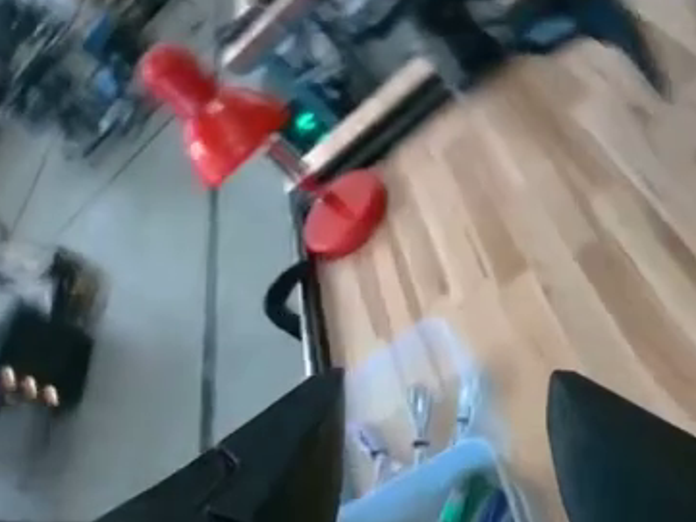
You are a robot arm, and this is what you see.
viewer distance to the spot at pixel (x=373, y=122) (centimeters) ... 102
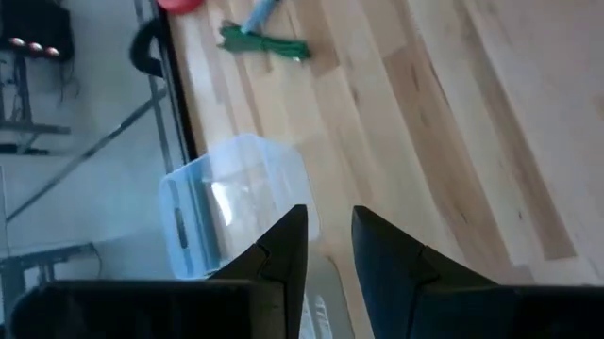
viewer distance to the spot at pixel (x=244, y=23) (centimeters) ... 45
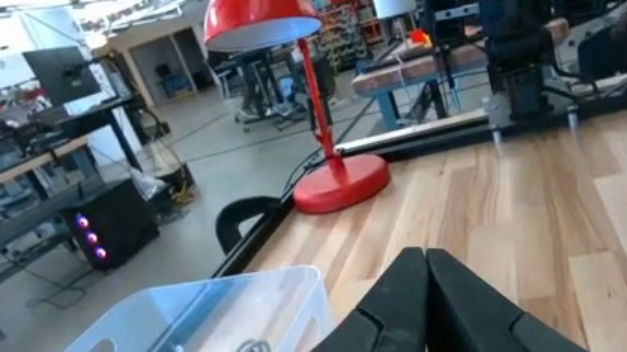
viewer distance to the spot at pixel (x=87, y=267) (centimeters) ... 378
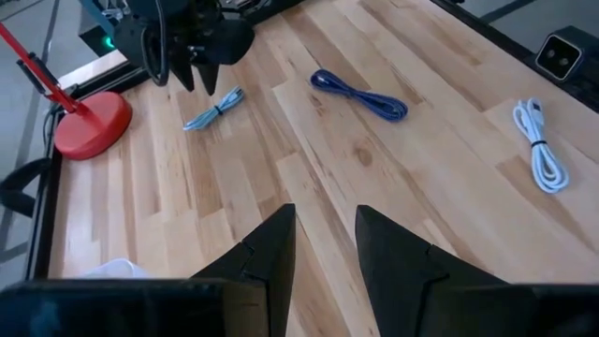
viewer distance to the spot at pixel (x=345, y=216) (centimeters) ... 37
